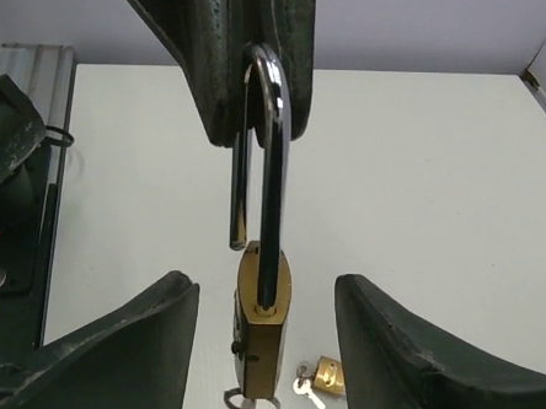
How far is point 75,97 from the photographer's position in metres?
0.619

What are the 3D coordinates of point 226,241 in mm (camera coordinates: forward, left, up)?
(509, 49, -39)

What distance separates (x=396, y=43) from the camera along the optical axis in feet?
2.531

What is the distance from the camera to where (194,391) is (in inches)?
16.01

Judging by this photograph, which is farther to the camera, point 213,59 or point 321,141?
point 321,141

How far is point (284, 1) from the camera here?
8.9 centimetres

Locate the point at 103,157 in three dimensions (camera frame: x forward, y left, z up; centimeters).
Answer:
(56.1, 19.6, 5.4)

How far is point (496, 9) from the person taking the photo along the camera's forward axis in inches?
29.55

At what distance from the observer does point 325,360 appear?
16.95 inches

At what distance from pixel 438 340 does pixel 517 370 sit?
0.016 m

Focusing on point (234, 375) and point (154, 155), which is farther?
point (154, 155)

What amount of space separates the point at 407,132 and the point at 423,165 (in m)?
0.063

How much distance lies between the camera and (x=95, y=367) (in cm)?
7.2

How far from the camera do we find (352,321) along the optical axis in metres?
0.120

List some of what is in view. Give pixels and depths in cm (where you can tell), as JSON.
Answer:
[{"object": "brass padlock", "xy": [261, 329], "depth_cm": 10.8}, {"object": "ring", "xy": [253, 403]}]

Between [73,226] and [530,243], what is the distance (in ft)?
1.706

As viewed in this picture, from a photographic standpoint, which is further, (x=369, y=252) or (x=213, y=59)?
(x=369, y=252)

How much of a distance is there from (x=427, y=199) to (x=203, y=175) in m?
0.274
